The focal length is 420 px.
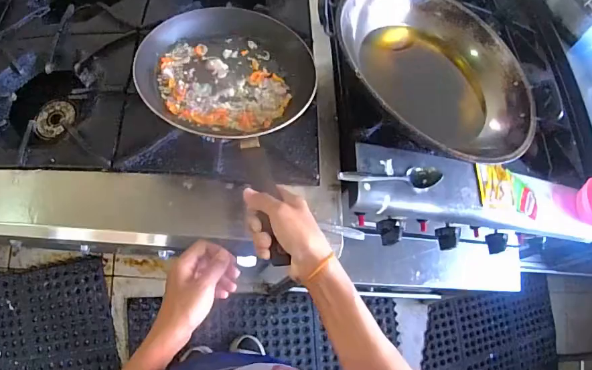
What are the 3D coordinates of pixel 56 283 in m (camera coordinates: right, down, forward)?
(-0.797, 0.313, 1.190)

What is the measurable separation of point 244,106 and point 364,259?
534 mm

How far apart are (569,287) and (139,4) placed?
6.467 ft

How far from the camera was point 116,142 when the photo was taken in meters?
0.586

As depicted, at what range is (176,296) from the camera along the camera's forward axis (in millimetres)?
376

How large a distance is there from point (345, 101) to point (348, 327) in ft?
1.459

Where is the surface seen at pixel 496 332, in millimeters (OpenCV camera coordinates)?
(863, 569, 1507)

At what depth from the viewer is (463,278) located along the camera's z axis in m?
0.983

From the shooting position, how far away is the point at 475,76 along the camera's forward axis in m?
0.733

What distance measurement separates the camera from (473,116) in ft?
2.323

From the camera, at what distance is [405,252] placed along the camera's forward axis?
97.0 cm

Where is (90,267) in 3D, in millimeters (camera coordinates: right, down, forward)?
(-685, 265, 1247)

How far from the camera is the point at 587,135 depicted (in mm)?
888

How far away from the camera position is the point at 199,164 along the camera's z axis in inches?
23.43

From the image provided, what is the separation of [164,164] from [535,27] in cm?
112.0

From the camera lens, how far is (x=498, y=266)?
3.327 ft
